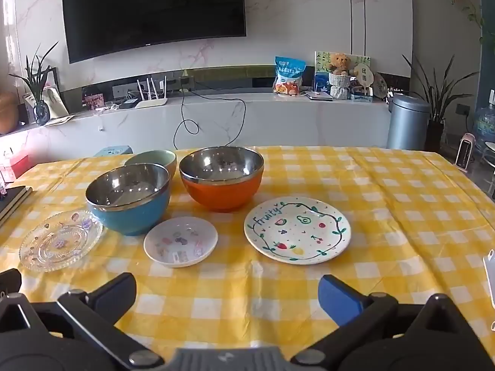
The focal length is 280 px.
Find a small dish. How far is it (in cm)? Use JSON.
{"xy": [183, 241], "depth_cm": 36.2}
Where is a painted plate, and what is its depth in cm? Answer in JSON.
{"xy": [290, 229], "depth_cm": 36.6}
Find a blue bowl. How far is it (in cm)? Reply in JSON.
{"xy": [111, 197], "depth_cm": 39.2}
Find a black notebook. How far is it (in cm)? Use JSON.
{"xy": [6, 203], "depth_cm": 44.5}
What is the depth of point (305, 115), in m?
1.499
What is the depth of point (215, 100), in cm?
150.7
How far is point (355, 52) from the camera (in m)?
1.466
